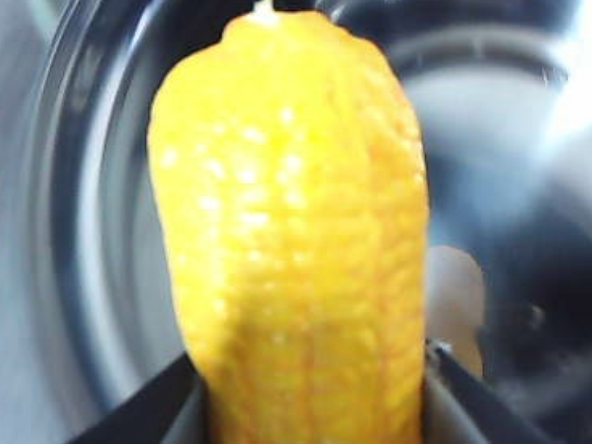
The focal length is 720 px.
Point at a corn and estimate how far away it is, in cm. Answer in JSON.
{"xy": [287, 158], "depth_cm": 9.2}
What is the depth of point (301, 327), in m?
0.10
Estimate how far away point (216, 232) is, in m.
0.10
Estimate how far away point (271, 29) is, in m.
0.10
